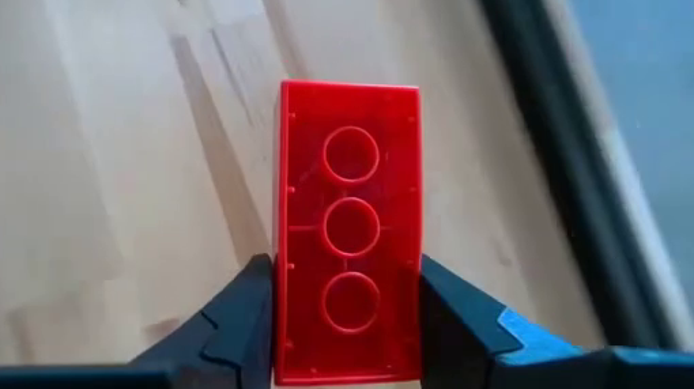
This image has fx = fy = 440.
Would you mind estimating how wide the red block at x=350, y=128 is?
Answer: I'd put it at 29 mm.
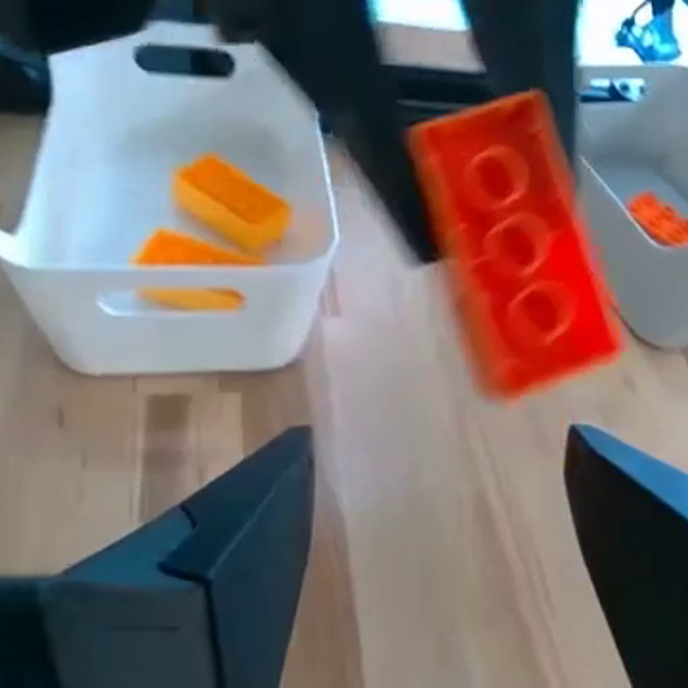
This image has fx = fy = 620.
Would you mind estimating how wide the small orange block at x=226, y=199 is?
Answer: I'd put it at 37 mm.
